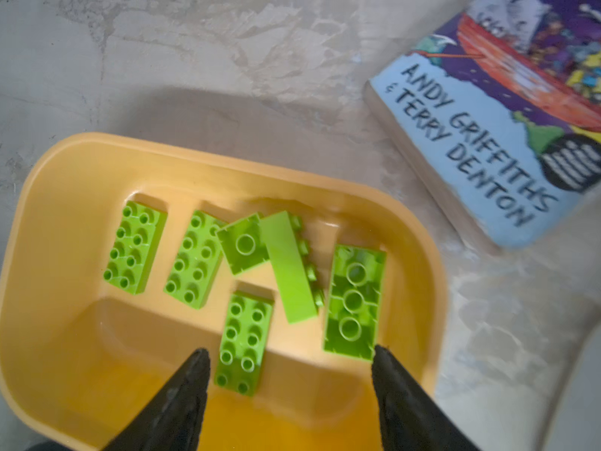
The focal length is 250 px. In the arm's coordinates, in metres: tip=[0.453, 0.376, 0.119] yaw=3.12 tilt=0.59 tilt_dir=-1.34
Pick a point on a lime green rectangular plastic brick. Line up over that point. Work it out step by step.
Lime green rectangular plastic brick: at (248, 317)
Going straight down, the gripper lands at: (309, 322)
Error right in the image ~ -0.047 m
Error up in the image ~ -0.004 m
Image right, in the arm's axes = (cos(yaw), sin(yaw)) = (cos(3.12), sin(3.12)) = (-1.000, 0.022)
Image up, in the arm's axes = (-sin(yaw), cos(yaw)) = (-0.022, -1.000)
Move = error right * image right + error up * image up = -0.047 * (-1.000, 0.022) + (-0.004) * (-0.022, -1.000) = (0.047, 0.003) m
New position = tip + move = (0.453, 0.376) + (0.047, 0.003) = (0.500, 0.379) m
Length of the move = sqrt(0.047**2 + 0.003**2) = 0.047 m
Already lined up (within 0.02 m)? 0.047 >= 0.02, so no
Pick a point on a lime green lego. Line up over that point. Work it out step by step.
Lime green lego: at (138, 233)
Going straight down, the gripper lands at: (309, 322)
Error right in the image ~ -0.135 m
Error up in the image ~ 0.053 m
Image right, in the arm's axes = (cos(yaw), sin(yaw)) = (cos(3.12), sin(3.12)) = (-1.000, 0.022)
Image up, in the arm's axes = (-sin(yaw), cos(yaw)) = (-0.022, -1.000)
Move = error right * image right + error up * image up = -0.135 * (-1.000, 0.022) + 0.053 * (-0.022, -1.000) = (0.134, -0.056) m
New position = tip + move = (0.453, 0.376) + (0.134, -0.056) = (0.587, 0.320) m
Length of the move = sqrt(0.134**2 + (-0.056)**2) = 0.145 m
Already lined up (within 0.02 m)? 0.145 >= 0.02, so no
